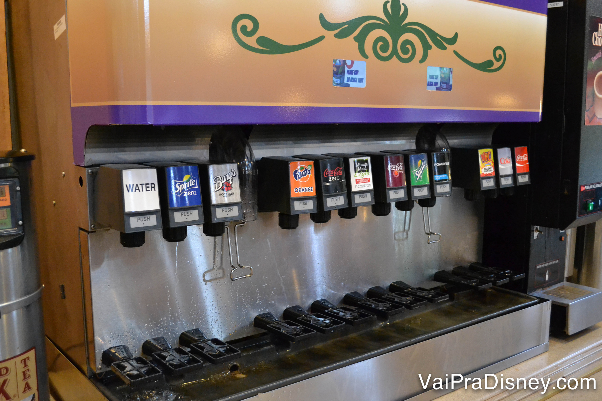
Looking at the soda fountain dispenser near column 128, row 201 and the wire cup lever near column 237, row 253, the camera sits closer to the soda fountain dispenser.
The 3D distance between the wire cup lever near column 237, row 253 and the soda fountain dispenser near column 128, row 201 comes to 35.6 cm.
